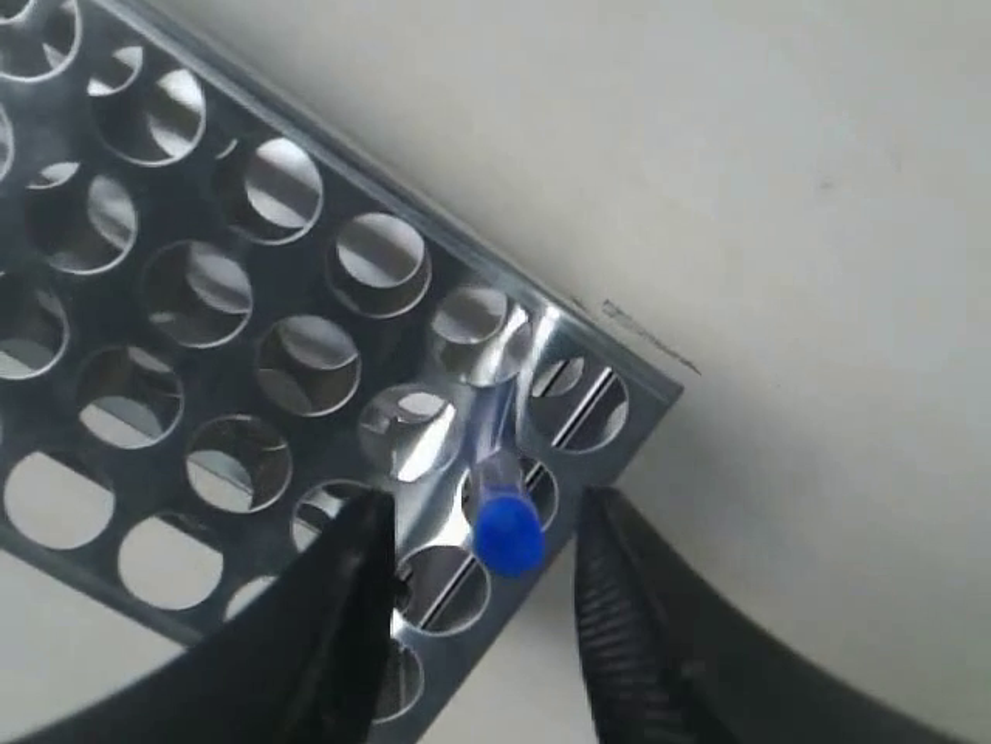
Q1. How far must the arm move sideways so the gripper is aligned with the corner blue-capped tube located at (511, 549)?
A1. 0.4 cm right.

Q2. In the wrist cam view, is the corner blue-capped tube located at (511, 549) up or down from where the gripper points, and by how much?
A2. 1.0 cm down.

Q3. What's the z-distance of the corner blue-capped tube located at (511, 549) from the camera?
Options: 8.7 cm | 13.5 cm
A3. 13.5 cm

